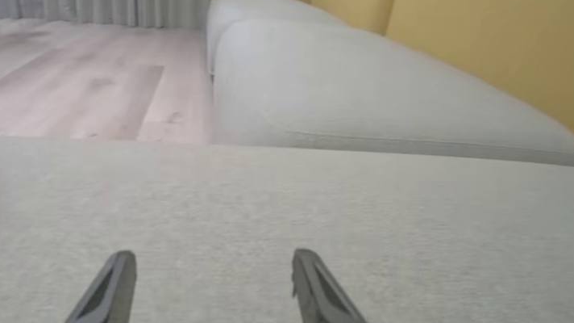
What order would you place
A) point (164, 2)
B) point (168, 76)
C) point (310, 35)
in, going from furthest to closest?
point (164, 2) > point (168, 76) > point (310, 35)

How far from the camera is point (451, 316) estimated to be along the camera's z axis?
20.2 cm

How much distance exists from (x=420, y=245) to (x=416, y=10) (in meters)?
1.337

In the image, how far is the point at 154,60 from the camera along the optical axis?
7.707ft

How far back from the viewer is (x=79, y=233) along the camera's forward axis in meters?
0.214

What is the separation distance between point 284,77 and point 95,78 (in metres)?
1.459

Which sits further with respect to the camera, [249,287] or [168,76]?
[168,76]

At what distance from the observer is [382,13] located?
1.694 meters

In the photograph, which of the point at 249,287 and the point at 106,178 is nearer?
the point at 249,287

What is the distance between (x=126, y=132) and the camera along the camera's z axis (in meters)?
1.334

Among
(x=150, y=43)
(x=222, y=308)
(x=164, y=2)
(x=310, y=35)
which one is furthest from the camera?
(x=164, y=2)

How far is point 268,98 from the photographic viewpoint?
0.675 meters

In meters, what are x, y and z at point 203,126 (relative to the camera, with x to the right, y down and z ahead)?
(-0.307, -0.130, 1.476)

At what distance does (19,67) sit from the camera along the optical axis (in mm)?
1896

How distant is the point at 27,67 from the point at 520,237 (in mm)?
2265

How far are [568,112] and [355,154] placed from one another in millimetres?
612

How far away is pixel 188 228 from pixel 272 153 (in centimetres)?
15.3

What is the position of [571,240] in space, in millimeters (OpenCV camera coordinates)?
(190, 54, 292)

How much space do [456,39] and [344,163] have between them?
0.966 m

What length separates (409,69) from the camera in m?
0.878

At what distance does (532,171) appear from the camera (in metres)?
0.424

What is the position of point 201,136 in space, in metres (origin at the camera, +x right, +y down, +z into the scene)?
(-0.297, -0.086, 1.384)
